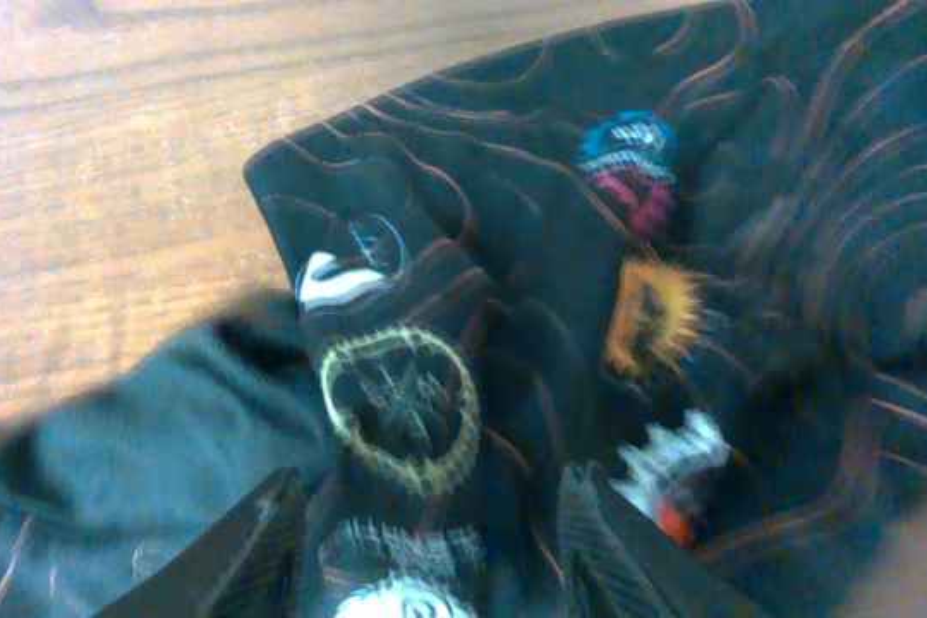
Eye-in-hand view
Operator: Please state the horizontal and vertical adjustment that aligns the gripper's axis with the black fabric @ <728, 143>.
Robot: right by 0.106 meters, up by 0.042 meters
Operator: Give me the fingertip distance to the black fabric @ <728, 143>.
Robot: about 0.174 meters
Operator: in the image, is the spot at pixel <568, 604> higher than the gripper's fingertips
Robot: no
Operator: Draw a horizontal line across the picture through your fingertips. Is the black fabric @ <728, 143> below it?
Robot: no
